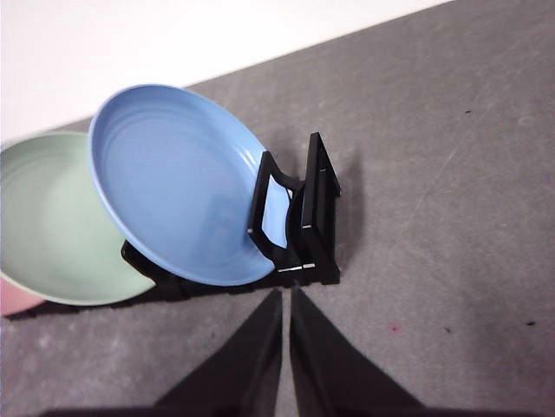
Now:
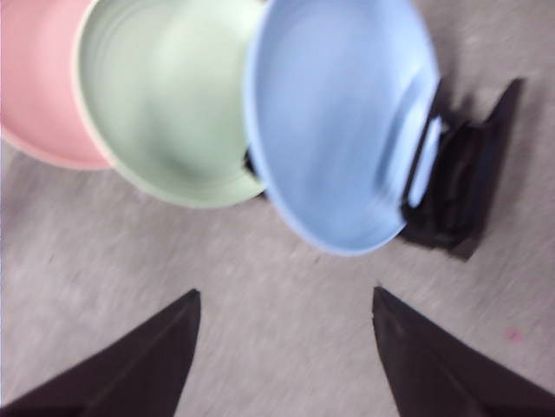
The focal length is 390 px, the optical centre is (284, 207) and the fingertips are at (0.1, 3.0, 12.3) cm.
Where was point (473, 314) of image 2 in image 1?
[357, 322]
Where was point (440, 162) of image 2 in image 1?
[290, 215]
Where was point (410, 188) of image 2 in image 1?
[260, 224]
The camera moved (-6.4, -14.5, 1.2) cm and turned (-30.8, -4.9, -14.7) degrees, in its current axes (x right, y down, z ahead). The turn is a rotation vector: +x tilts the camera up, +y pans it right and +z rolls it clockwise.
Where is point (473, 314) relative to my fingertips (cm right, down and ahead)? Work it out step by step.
In image 1: (357, 322)
Lens distortion: small
With the camera's turn undone = (357, 322) rotated by (30.8, 4.9, 14.7) degrees = (386, 129)
Parallax in y = 129 - 314 = -185 px
Pixels from centre = 129 - 207 = -78 px
Depth = (focal length * move down - pixels from centre * move ahead) / parallax = (390 * (-14.5) - (-78) * 1.2) / (-185) = (-5655 - (-93.6)) / (-185) = -5561.4 / (-185) = 30.1 cm
Right of the camera = (x - centre x) * depth / focal length = (473 - 284) * 30.1 / 390 = 14.6 cm
Down from the camera = (y - centre y) * depth / focal length = (314 - 207) * 30.1 / 390 = 8.3 cm
Offset = (right, down, depth) - fingertips = (14.6, 8.3, 30.1) - (0.1, 3.0, 12.3) = (14.5, 5.3, 17.8) cm
Is that point where the fingertips would close? no
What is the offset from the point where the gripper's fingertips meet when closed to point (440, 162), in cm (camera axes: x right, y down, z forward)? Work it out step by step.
In image 1: (290, 215)
Lens distortion: small
With the camera's turn undone = (290, 215) rotated by (30.8, 4.9, 14.7) degrees = (355, -6)
Parallax in y = -6 - 162 = -168 px
Pixels from centre = -6 - 207 = -213 px
Depth = (focal length * move down - pixels from centre * move ahead) / parallax = (390 * (-14.5) - (-213) * 1.2) / (-168) = (-5655 - (-255.6)) / (-168) = -5399.4 / (-168) = 32.1 cm
Right of the camera ~ 12.7 cm
Down from the camera ~ -3.6 cm
Offset = (right, down, depth) - fingertips = (12.7, -3.6, 32.1) - (0.1, 3.0, 12.3) = (12.6, -6.6, 19.8) cm
Is that point where the fingertips would close? no
